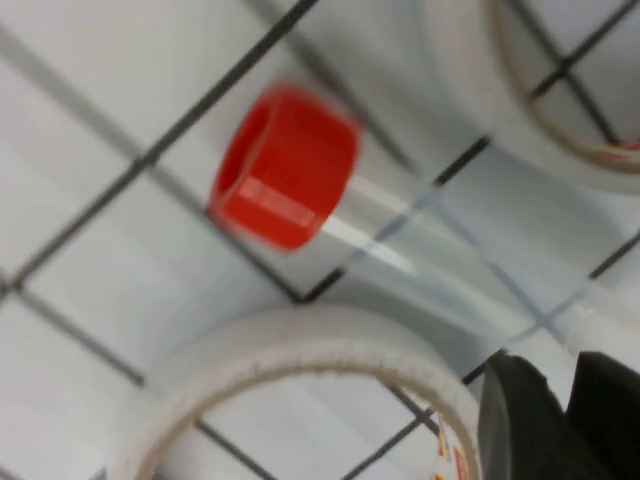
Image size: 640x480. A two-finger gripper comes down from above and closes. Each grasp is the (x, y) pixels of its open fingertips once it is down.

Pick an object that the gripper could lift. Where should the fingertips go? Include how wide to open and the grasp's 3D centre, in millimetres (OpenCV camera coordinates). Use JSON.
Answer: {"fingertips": [[183, 103], [359, 201]], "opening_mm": 39, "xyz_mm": [-9, -17, 118]}

